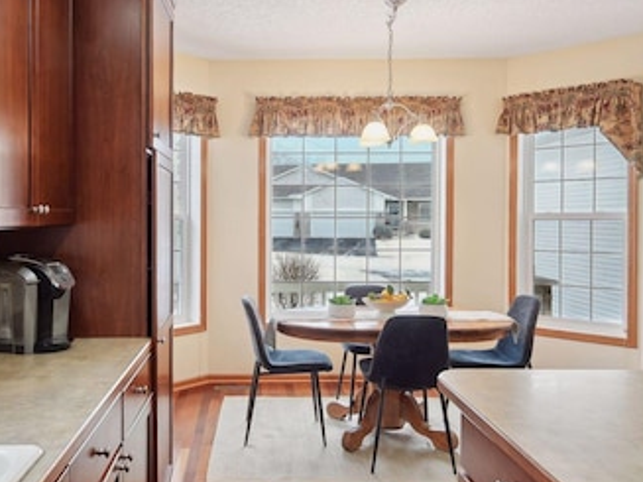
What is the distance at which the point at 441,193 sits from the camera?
544cm

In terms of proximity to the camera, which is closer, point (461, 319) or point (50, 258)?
point (50, 258)

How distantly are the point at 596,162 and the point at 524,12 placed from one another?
1.37m

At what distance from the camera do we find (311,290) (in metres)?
5.60

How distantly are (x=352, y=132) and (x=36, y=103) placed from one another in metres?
3.30

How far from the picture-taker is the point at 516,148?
523 centimetres

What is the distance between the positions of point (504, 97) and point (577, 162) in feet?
2.57

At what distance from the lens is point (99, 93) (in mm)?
2710

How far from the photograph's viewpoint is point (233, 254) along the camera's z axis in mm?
5522

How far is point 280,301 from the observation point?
18.4ft

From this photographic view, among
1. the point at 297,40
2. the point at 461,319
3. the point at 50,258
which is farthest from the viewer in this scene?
the point at 297,40

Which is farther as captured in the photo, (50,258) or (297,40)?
(297,40)

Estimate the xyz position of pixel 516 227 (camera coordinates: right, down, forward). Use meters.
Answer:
(1.55, -0.11, 5.24)

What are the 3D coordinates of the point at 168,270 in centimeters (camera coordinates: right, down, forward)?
(-68, 13, 316)

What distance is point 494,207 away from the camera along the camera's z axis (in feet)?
17.5

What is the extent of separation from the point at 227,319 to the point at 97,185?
116 inches

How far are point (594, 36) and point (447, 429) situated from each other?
289 centimetres

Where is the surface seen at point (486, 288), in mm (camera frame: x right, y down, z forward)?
(1336, 379, 5362)

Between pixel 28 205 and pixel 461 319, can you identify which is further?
pixel 461 319

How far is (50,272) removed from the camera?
2.52 m

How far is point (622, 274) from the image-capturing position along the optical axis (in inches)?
184

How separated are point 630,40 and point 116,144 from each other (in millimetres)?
3609

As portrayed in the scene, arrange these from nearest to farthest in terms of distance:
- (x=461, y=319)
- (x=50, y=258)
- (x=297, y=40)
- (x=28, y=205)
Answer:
(x=28, y=205)
(x=50, y=258)
(x=461, y=319)
(x=297, y=40)
